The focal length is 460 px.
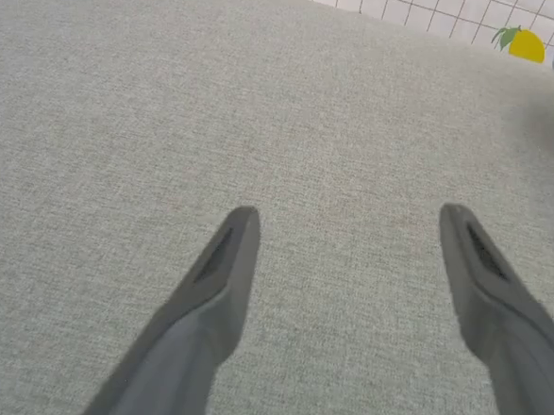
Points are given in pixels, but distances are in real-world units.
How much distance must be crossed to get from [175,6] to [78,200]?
0.727ft

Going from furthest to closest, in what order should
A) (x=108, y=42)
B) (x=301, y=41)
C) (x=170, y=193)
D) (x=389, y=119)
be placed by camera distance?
(x=301, y=41) > (x=108, y=42) > (x=389, y=119) > (x=170, y=193)

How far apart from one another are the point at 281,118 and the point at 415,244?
11.0 centimetres

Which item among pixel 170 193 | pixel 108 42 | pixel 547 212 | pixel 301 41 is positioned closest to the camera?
pixel 170 193

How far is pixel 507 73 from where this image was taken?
38.2 cm

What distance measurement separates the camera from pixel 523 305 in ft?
0.237

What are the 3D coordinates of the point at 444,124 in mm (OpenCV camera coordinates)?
(111, -56, 292)

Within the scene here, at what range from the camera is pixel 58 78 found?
27.6 cm

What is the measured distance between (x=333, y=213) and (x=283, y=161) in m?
0.042

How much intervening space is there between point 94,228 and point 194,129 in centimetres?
7.8

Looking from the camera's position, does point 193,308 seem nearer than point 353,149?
Yes

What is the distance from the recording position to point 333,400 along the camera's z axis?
0.559ft

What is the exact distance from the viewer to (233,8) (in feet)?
1.262

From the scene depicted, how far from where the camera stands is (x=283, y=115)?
0.895 ft

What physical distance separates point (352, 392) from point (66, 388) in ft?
0.328

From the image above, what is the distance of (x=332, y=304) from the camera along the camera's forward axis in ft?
0.634

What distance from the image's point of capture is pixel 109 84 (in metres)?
0.275

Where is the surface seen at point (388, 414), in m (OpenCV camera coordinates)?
(0.041, 0.077, 0.169)

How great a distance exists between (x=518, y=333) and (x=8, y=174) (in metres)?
0.223

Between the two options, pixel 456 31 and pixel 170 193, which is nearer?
pixel 170 193

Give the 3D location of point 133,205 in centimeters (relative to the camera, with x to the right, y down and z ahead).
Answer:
(-6.4, -0.1, 21.6)

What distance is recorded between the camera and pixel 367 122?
28.0 cm

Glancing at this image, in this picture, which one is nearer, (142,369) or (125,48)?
(142,369)
